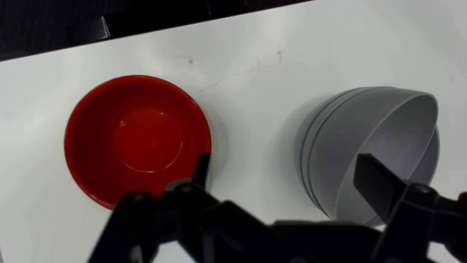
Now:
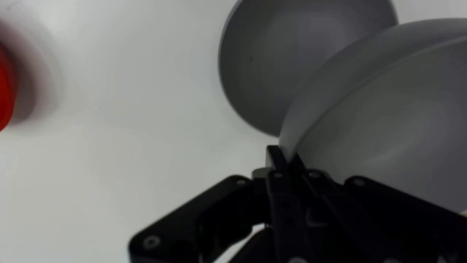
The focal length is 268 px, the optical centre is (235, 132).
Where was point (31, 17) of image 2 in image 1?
[221, 105]
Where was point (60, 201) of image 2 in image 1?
out of view
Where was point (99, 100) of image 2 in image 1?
[258, 178]
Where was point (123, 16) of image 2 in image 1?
[296, 106]
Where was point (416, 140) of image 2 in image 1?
out of view
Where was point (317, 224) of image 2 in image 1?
on the gripper
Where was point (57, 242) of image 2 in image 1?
out of view
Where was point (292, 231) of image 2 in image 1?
on the gripper
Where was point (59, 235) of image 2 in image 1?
out of view
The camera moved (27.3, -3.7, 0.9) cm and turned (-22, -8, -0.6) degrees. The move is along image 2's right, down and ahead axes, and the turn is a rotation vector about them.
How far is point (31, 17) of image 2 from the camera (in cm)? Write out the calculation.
Match in image 1: (221, 105)
Lens distortion: small
Without the rotation = (221, 105) rotated by (22, 8, 0.6) degrees = (260, -9)
Parallax in x = 260 - 31 = 229 px
Pixels from centre = 260 - 235 = 25 px
Depth = (focal length * move right - pixels from centre * move ahead) / parallax = (268 * 27.3 - 25 * 0.9) / 229 = (7316.4 - 22.5) / 229 = 7293.9 / 229 = 31.9 cm
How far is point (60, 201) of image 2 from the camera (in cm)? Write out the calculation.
Match in image 1: out of view, so can't triangulate
Estimated depth ~ 45.6 cm
